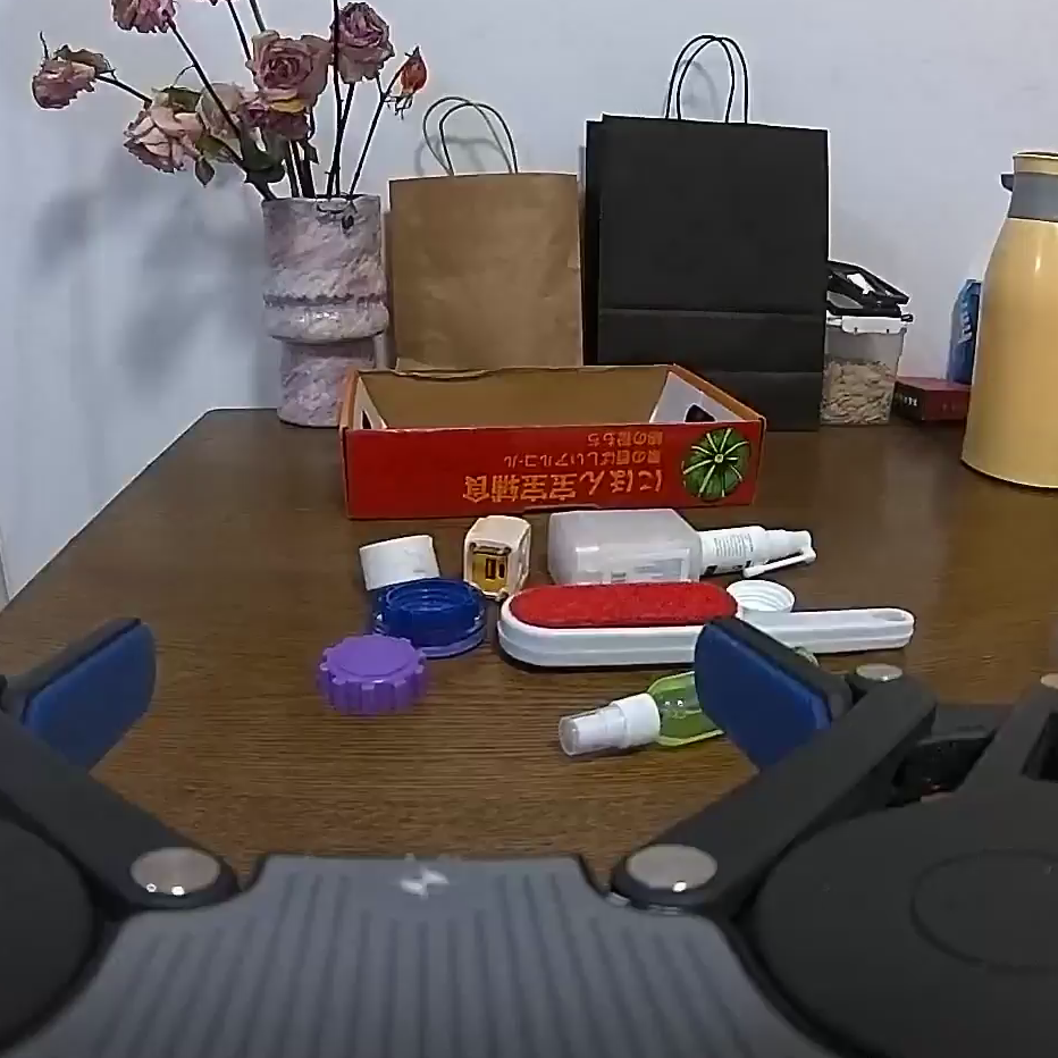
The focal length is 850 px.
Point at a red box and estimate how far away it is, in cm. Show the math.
Position in the image: (434, 443)
Edges: (342, 445), (763, 437)
Size in the image = sqrt((763 - 342)**2 + (445 - 437)**2) = 421 px
Real size ~ 32.5 cm
Depth = focal length * real size / size in the image = 850 * 32.5 / 421 = 65.6 cm
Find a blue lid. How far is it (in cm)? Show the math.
Position in the image: (441, 618)
Edges: (374, 618), (485, 618)
Size in the image = 485 - 374 = 111 px
Real size ~ 6.0 cm
Depth = focal length * real size / size in the image = 850 * 6.0 / 111 = 45.9 cm
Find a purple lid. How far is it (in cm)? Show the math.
Position in the image: (364, 674)
Edges: (318, 674), (425, 674)
Size in the image = 425 - 318 = 107 px
Real size ~ 5.2 cm
Depth = focal length * real size / size in the image = 850 * 5.2 / 107 = 41.3 cm
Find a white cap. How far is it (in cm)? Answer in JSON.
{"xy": [630, 720], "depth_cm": 33.9}
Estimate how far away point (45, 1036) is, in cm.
3.9
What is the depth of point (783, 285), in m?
0.824
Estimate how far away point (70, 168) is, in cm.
93.9
